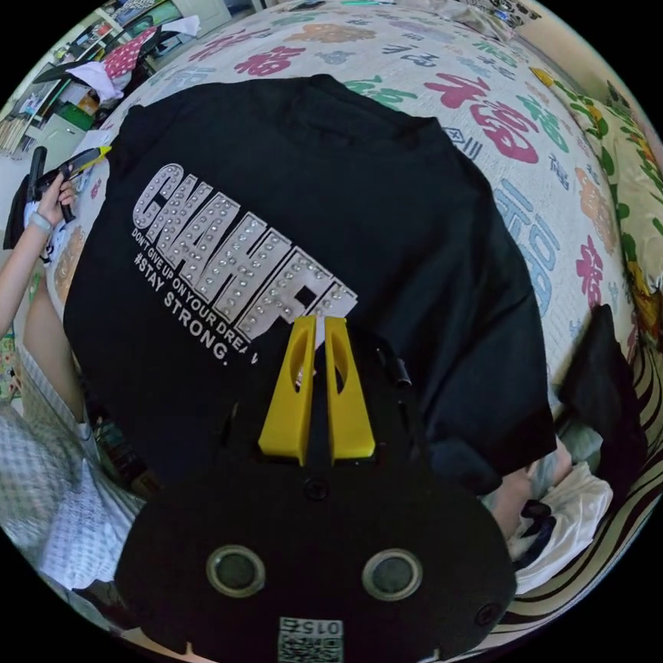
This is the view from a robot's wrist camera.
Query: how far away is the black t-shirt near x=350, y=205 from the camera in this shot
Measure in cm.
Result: 18.7 cm
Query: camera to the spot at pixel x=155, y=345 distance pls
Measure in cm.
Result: 21.4 cm
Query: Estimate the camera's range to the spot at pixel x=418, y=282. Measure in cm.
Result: 18.8 cm
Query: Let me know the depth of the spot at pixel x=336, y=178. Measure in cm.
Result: 18.4 cm
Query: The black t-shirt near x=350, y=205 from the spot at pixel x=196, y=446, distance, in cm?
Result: 33.4 cm
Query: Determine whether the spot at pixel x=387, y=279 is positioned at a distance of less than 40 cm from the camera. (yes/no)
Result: Yes
